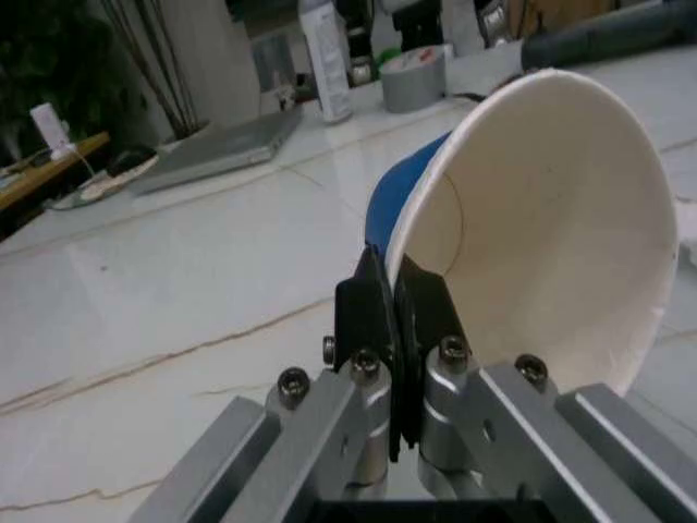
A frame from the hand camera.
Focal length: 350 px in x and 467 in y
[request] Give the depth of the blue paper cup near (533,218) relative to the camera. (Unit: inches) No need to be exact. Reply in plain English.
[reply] The blue paper cup near (533,218) sits about 6 in away.
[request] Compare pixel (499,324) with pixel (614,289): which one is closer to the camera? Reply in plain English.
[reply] The nearer one is pixel (614,289).
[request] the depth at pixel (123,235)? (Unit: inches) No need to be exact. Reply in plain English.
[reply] Its depth is about 21 in.
